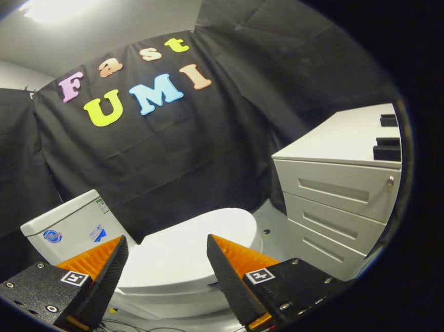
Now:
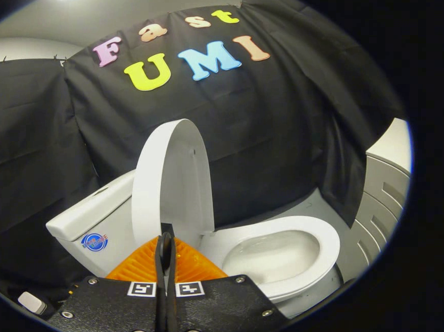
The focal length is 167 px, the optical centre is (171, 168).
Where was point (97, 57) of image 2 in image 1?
[61, 92]
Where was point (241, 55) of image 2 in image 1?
[184, 86]
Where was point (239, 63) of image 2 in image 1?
[181, 94]
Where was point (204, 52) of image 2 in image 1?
[152, 86]
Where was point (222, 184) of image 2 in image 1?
[172, 205]
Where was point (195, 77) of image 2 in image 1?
[143, 111]
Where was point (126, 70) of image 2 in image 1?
[85, 106]
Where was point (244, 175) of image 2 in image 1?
[192, 195]
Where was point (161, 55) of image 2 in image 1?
[115, 91]
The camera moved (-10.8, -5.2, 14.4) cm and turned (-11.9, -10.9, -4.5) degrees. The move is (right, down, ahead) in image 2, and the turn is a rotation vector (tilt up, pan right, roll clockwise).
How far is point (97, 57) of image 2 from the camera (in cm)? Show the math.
Same point in image 1: (61, 92)
Lens distortion: too large to triangulate
Estimated depth ≈ 94.8 cm
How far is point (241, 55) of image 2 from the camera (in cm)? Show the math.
Same point in image 1: (184, 86)
Lens distortion: too large to triangulate
Estimated depth ≈ 81.0 cm
